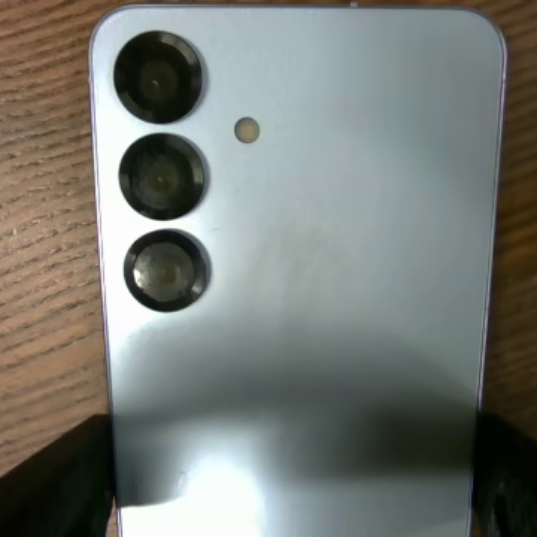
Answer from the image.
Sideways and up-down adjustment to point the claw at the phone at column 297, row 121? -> right: 0.1 cm / up: 5.9 cm
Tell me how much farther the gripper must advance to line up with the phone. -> approximately 1.4 cm
